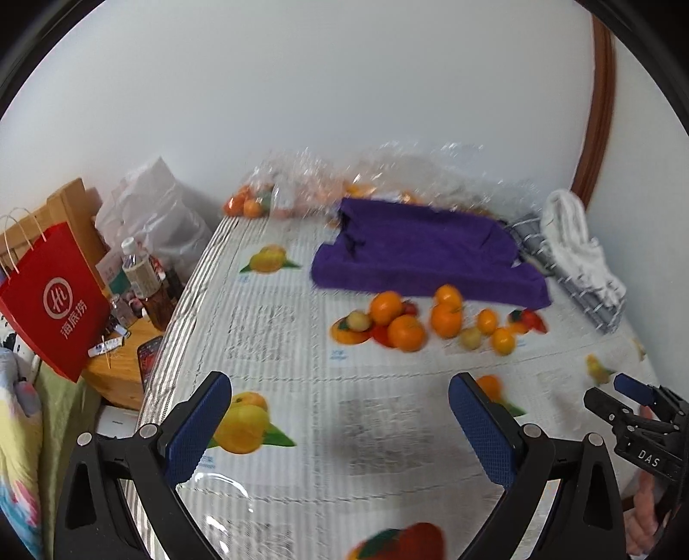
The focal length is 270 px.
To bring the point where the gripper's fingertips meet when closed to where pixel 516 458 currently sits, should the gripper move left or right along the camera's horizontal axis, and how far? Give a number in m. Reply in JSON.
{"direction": "right", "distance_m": 0.053}

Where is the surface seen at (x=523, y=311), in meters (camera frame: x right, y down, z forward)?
(0.280, 0.019, 0.334)

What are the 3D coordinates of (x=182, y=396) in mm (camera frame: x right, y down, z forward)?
(-156, 97, 216)

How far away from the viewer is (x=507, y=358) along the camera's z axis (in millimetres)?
275

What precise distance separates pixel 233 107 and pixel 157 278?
0.38m

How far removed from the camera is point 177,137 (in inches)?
16.87

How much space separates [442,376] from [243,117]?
1.895 feet

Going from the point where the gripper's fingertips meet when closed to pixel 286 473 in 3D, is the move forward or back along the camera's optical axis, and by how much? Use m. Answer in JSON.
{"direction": "forward", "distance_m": 0.051}

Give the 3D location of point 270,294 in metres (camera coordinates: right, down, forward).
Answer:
(-0.089, -0.006, 0.328)

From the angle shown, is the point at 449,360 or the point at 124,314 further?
the point at 124,314

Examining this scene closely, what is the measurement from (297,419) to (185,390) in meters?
0.12

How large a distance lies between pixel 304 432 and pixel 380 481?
0.08m

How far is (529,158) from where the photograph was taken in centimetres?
48.8

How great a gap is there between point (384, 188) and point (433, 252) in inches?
6.63

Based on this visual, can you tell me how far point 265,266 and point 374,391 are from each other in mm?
228

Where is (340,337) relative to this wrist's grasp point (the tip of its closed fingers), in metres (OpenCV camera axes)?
(0.001, 0.007, 0.158)

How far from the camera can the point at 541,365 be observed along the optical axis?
0.27 meters

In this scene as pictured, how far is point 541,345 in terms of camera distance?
28.9cm

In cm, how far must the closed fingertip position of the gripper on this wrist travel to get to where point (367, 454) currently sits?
12.1

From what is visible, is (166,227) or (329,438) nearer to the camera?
(329,438)

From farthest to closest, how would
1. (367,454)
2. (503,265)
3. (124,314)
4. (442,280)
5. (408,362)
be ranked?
1. (124,314)
2. (503,265)
3. (442,280)
4. (408,362)
5. (367,454)

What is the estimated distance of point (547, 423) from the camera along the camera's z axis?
0.21 metres

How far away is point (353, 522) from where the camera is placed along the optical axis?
154 millimetres

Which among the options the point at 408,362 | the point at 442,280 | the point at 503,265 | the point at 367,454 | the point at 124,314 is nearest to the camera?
the point at 367,454

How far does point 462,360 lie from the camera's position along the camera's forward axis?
0.894 ft

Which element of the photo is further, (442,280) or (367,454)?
(442,280)

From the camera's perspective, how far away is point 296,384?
244mm
